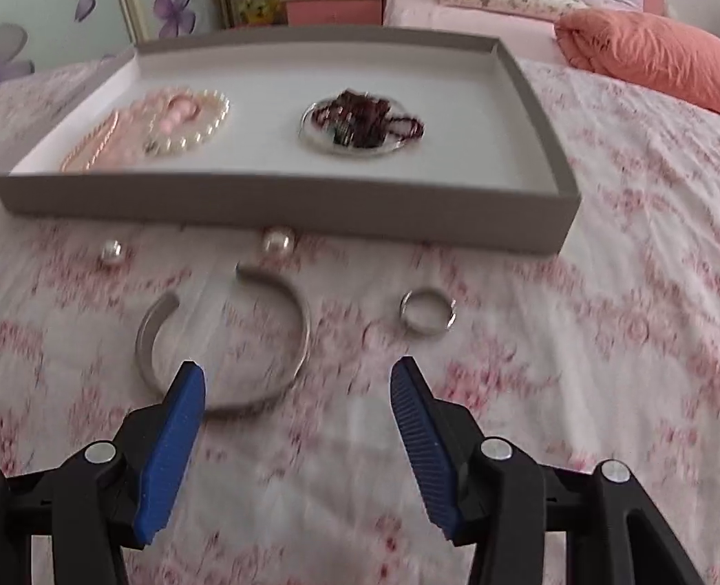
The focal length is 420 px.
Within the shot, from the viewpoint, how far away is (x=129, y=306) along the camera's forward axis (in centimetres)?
16.6

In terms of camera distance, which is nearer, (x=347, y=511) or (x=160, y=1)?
(x=347, y=511)

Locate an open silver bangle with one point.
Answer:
[305,323]

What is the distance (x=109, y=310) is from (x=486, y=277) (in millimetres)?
166

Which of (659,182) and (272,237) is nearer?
(272,237)

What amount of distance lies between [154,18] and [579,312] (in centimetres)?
180.5

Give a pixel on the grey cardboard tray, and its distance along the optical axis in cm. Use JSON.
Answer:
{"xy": [286, 214], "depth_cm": 18.2}

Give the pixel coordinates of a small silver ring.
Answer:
[427, 312]

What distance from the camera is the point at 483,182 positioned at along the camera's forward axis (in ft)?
0.705

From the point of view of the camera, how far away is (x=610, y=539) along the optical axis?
5.5 centimetres

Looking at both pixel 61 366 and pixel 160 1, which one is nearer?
pixel 61 366

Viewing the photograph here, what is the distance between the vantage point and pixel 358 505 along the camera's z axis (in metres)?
0.121

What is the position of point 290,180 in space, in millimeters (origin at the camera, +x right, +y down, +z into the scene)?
(-28, -45, 165)

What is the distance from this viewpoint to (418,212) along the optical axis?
17.2cm

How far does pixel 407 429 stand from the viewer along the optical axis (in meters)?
0.109

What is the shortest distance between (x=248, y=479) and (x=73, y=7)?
4.857 ft

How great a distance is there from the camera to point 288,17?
1.633 m

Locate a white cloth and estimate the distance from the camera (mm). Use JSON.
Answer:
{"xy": [644, 296], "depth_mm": 170}

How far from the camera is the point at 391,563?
0.110m

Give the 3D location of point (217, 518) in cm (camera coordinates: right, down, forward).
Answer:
(-4.2, 7.3, 11.6)

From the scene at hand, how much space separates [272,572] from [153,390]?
79mm
